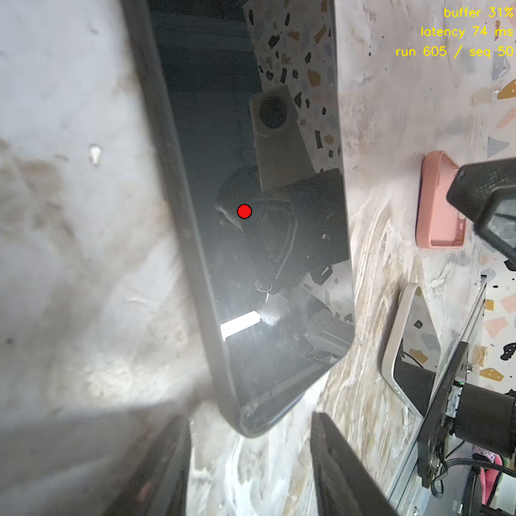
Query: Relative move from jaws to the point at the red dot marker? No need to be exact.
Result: left: 0 inches / up: 2 inches / forward: 1 inch
